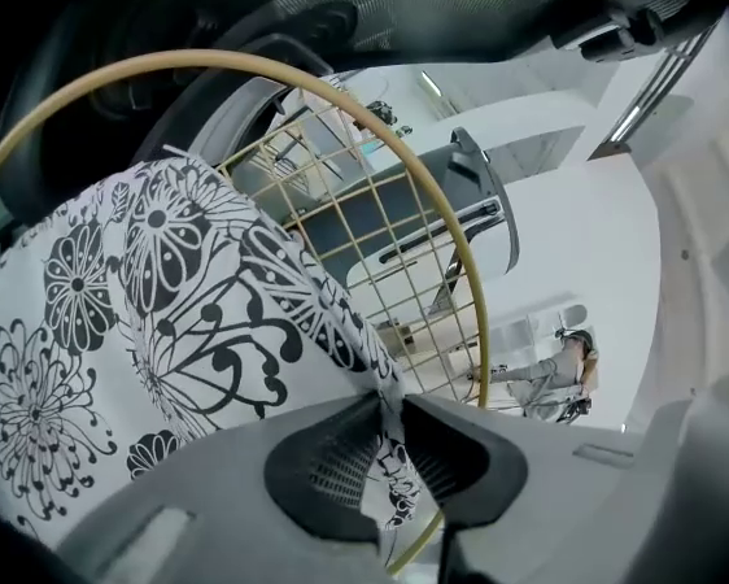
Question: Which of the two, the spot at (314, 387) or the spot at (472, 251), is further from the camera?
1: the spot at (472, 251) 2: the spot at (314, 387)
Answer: 1

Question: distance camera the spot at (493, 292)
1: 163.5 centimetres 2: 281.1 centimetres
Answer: 1

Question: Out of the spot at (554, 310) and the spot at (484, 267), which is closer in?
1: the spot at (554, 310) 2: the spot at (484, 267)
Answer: 2

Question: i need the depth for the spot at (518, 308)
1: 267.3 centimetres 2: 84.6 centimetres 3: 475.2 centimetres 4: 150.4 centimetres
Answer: 4

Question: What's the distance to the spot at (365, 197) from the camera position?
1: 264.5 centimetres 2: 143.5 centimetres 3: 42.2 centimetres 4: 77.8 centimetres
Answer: 4

